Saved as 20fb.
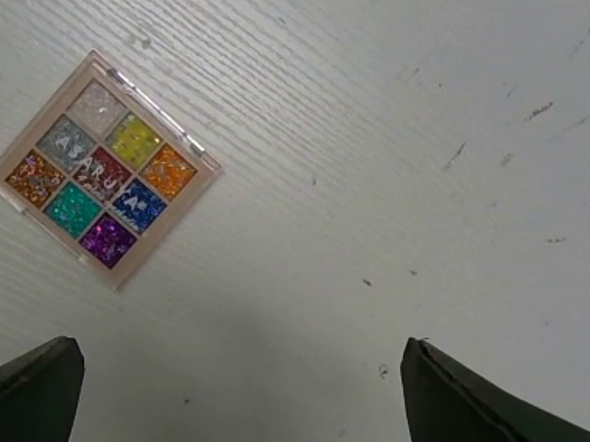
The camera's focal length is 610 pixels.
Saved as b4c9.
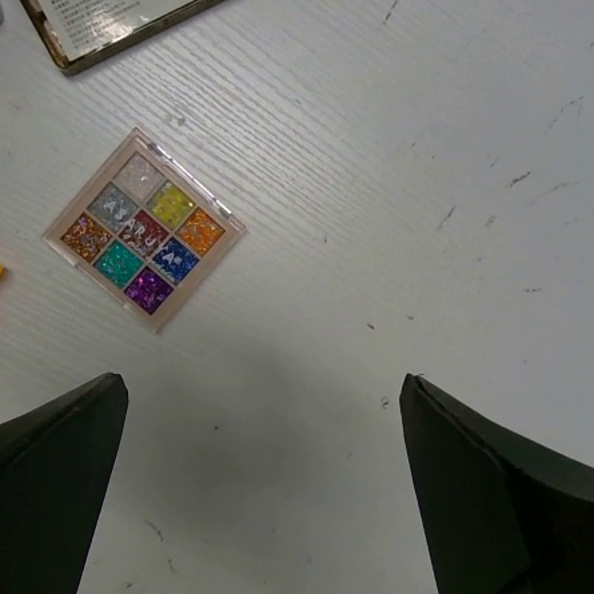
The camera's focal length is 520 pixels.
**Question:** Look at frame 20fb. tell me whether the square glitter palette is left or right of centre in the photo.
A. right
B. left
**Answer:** B.

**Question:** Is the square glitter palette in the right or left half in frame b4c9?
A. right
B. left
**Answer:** B.

